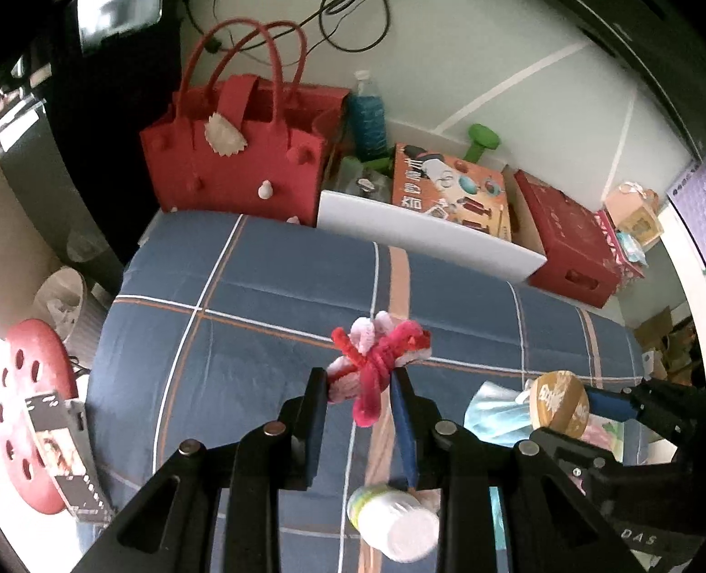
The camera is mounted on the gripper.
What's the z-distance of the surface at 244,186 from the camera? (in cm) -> 39.3 cm
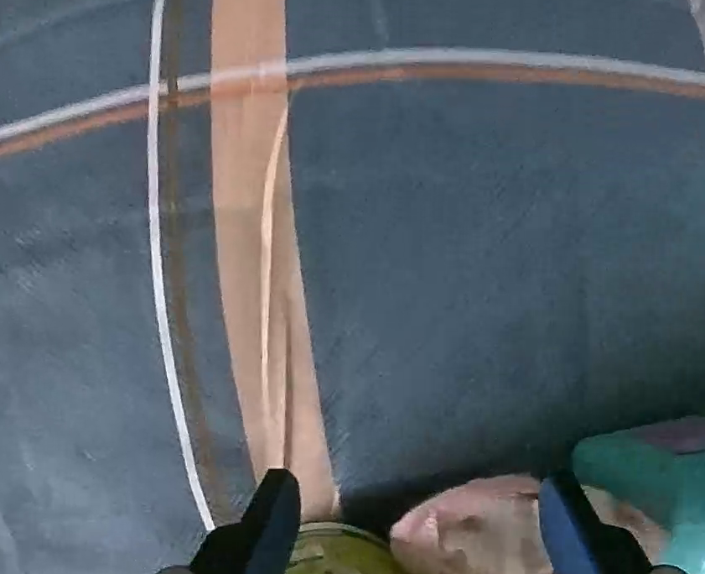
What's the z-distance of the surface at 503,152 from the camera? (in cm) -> 17.2 cm
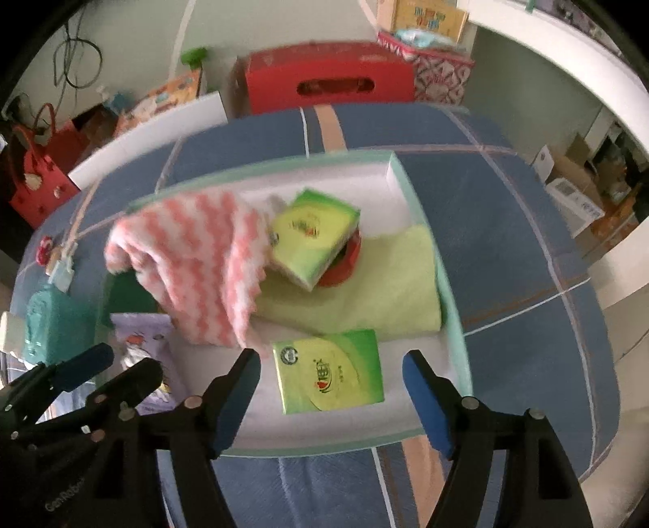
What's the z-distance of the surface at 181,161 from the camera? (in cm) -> 27.5 cm
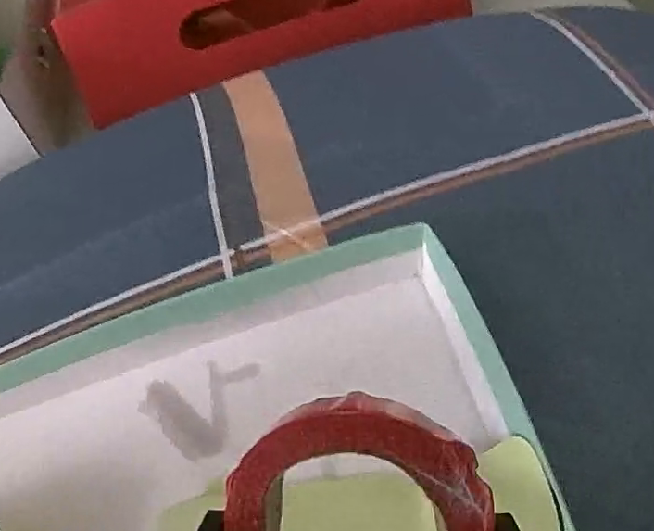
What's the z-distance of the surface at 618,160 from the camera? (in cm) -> 26.0 cm
